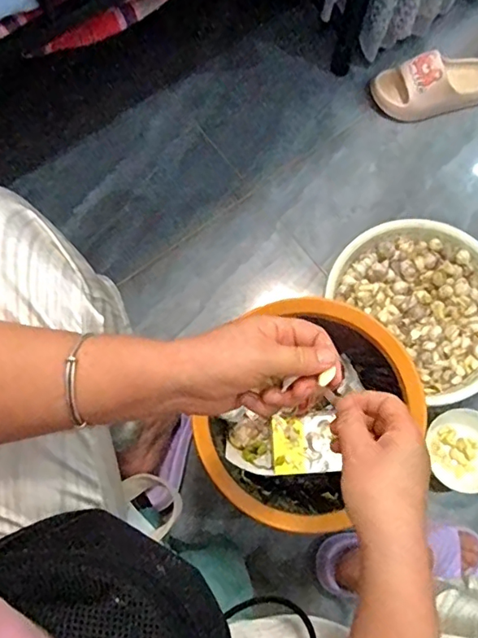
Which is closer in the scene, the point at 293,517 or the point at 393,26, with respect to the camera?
the point at 293,517

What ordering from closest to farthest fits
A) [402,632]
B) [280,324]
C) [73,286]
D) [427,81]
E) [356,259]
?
[402,632]
[280,324]
[73,286]
[356,259]
[427,81]

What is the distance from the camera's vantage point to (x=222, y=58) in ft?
3.453

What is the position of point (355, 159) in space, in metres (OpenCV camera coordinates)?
(0.220, -0.298, 0.985)

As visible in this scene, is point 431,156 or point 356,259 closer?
point 356,259

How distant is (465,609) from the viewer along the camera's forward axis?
0.413 metres

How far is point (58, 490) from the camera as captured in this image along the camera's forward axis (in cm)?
44.2

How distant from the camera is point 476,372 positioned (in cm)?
79.2

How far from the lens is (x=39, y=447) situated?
43.2 centimetres

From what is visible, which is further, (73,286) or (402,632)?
(73,286)

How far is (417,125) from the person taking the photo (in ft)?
3.276

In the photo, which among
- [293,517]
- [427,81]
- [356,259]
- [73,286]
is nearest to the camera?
[73,286]

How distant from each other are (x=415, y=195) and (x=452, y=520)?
0.564 metres

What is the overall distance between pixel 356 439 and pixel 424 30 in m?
0.938

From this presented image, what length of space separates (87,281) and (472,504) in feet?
2.174

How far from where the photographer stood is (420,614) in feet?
1.010

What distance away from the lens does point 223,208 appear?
96.8 centimetres

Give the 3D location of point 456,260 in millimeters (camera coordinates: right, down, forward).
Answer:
(353, -95, 835)

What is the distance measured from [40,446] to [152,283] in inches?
20.88

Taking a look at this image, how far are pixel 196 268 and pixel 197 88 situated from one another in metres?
0.371

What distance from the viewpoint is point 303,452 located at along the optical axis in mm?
663

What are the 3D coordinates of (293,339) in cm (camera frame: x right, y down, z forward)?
(4.2, 1.6, 39.2)

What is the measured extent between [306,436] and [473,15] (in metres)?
0.967
